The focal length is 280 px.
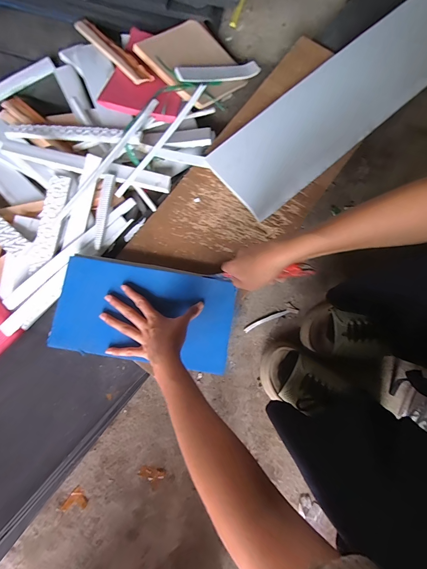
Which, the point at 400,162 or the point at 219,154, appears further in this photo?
the point at 400,162

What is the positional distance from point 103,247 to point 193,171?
218 mm

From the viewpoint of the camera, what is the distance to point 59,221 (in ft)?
1.641

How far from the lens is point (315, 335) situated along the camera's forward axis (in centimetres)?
51.9

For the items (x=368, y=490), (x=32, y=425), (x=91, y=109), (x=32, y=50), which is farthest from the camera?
(x=32, y=50)

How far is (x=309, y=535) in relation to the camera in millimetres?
195

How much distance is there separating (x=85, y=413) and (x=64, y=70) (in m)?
0.687

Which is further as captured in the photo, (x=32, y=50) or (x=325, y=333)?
(x=32, y=50)

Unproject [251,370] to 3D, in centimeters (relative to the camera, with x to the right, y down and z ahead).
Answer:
(7.4, 16.5, 53.9)

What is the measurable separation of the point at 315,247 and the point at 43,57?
71.7 cm

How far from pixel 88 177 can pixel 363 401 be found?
0.592 meters

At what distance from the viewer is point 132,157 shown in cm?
51.4

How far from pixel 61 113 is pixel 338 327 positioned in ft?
2.272

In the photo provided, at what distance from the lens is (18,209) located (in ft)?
1.753

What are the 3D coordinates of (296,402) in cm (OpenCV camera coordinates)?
(13.6, 19.5, 46.3)

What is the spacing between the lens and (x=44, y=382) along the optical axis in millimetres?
478

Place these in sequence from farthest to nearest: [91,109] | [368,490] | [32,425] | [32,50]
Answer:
1. [32,50]
2. [91,109]
3. [32,425]
4. [368,490]

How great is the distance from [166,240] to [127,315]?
153 mm

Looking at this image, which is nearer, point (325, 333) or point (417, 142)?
point (325, 333)

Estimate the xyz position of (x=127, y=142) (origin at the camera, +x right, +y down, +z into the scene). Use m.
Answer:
(-0.154, -0.252, 0.500)

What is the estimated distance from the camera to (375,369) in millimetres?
550

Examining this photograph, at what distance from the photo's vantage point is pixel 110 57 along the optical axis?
1.852 feet

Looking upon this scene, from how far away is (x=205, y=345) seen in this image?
0.452 metres
